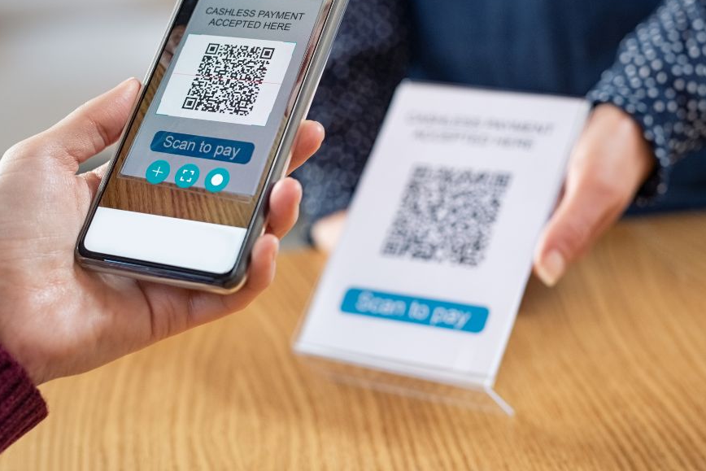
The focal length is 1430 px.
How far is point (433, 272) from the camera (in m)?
0.744
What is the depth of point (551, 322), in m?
0.745
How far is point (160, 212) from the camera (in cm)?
66.2
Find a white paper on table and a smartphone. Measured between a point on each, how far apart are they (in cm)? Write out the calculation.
White paper on table: at (459, 218), depth ≈ 76.4 cm
Smartphone: at (220, 109), depth ≈ 67.6 cm
Difference in the image plane ≈ 13.2 cm
Depth difference = 76.4 - 67.6 = 8.8 cm
Straight-line distance = √(difference in the image plane² + depth difference²) = √(13.2² + 8.8²) = 15.9 cm
